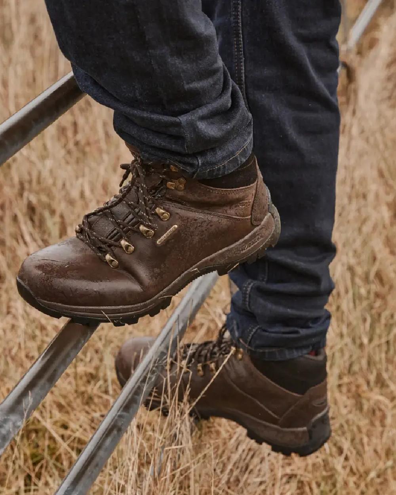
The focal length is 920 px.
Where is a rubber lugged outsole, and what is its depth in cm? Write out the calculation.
Pixel: (166, 298)
Edge pixels: (42, 312), (275, 242)
Apparent size = √((275 − 42)² + (312 − 242)²) = 243 px
Actual size ≈ 27.1 cm
Depth = focal length × actual size ÷ apparent size = 920 × 27.1 ÷ 243 = 102.6 cm
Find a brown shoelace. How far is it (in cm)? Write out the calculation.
Pixel: (134, 206)
Edge pixels: (96, 254), (160, 164)
Apparent size = √((160 − 96)² + (254 − 164)²) = 110 px
Actual size ≈ 12.1 cm
Depth = focal length × actual size ÷ apparent size = 920 × 12.1 ÷ 110 = 101.2 cm
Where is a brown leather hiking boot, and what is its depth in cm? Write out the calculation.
Pixel: (149, 246)
Edge pixels: (23, 295), (268, 196)
Apparent size = √((268 − 23)² + (295 − 196)²) = 264 px
Actual size ≈ 29.0 cm
Depth = focal length × actual size ÷ apparent size = 920 × 29.0 ÷ 264 = 101.1 cm
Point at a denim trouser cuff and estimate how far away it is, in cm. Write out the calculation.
Pixel: (262, 340)
Edge pixels: (229, 334), (324, 347)
Apparent size = √((324 − 229)² + (347 − 334)²) = 96 px
Actual size ≈ 12.8 cm
Depth = focal length × actual size ÷ apparent size = 920 × 12.8 ÷ 96 = 122.7 cm
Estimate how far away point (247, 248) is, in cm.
106.4
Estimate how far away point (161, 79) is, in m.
0.878
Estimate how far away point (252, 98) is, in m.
1.091
